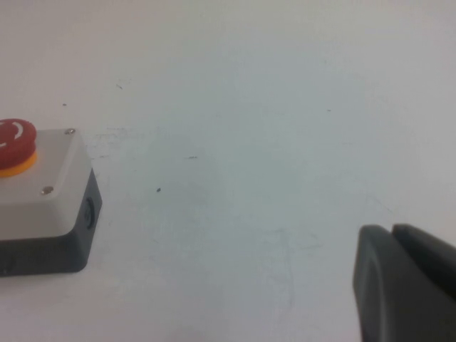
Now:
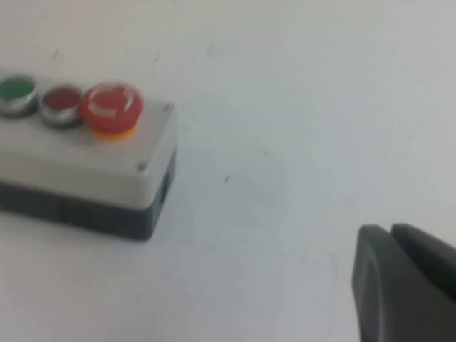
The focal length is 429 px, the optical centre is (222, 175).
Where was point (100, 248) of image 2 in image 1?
[33, 291]
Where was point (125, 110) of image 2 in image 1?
[16, 140]
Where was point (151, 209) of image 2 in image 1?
[75, 234]
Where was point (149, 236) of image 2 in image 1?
[84, 265]
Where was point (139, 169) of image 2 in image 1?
[44, 194]
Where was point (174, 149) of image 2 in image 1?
[90, 171]
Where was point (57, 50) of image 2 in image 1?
out of view
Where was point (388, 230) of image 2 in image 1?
on the gripper
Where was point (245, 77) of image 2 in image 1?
[159, 93]
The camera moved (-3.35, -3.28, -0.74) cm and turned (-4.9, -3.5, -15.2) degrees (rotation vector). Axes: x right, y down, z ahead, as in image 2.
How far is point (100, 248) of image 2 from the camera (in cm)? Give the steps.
In image 1: (33, 291)
Lens distortion: small
With the camera's turn undone = (33, 291) rotated by (4.9, 3.5, 15.2) degrees = (48, 203)
Shift in x = 48 − 100 = -52 px
Pixels from centre = 48 − 222 = -174 px
Depth = (focal length × move right − pixels from centre × move ahead) / shift = (429 × (-3.35) − (-174) × (-0.74)) / (-52) = (-1437.15 − 128.76) / (-52) = -1565.91 / (-52) = 30.1 cm
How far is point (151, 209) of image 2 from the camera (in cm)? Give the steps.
In image 1: (75, 234)
Lens distortion: small
With the camera's turn undone = (75, 234) rotated by (4.9, 3.5, 15.2) degrees = (99, 160)
Shift in x = 99 − 151 = -52 px
Pixels from centre = 99 − 222 = -123 px
Depth = (focal length × move right − pixels from centre × move ahead) / shift = (429 × (-3.35) − (-123) × (-0.74)) / (-52) = (-1437.15 − 91.02) / (-52) = -1528.17 / (-52) = 29.4 cm
